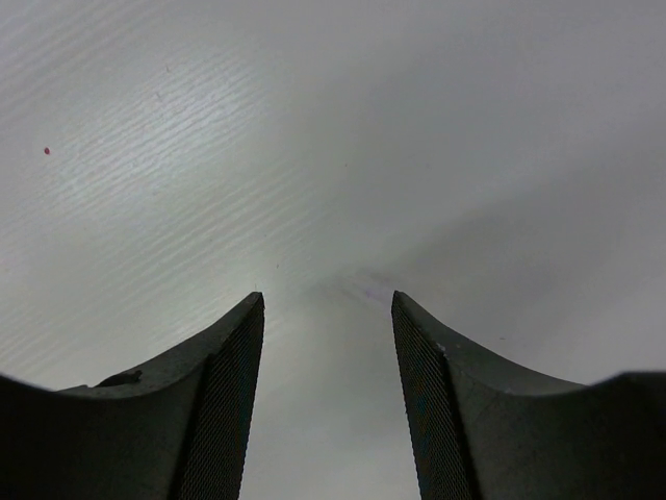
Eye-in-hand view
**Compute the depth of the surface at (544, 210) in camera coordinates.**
185 mm

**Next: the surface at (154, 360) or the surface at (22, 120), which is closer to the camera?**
the surface at (154, 360)

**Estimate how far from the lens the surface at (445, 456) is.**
81 mm

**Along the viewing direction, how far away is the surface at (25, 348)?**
202 mm

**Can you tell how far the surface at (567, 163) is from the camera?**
181 mm

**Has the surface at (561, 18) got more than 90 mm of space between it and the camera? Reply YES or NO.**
YES

